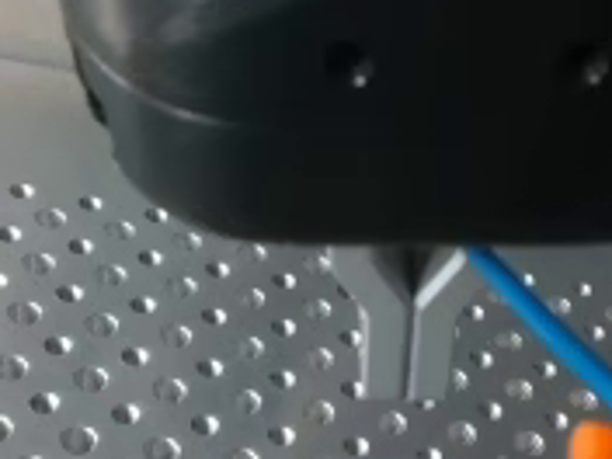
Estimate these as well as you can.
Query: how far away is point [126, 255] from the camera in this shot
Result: 30.6 centimeters
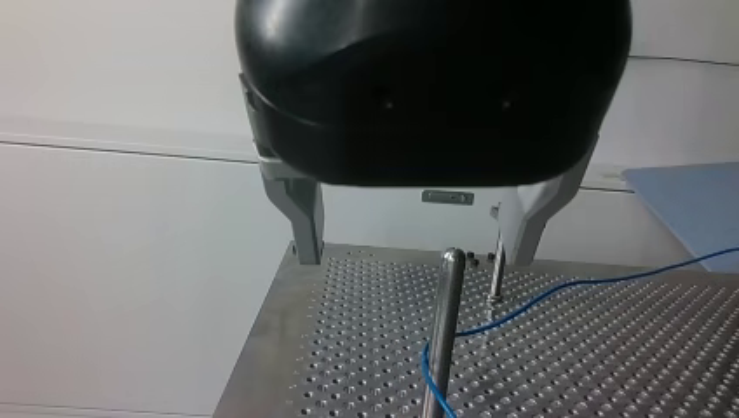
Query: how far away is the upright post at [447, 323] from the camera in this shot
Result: 25.3 centimeters
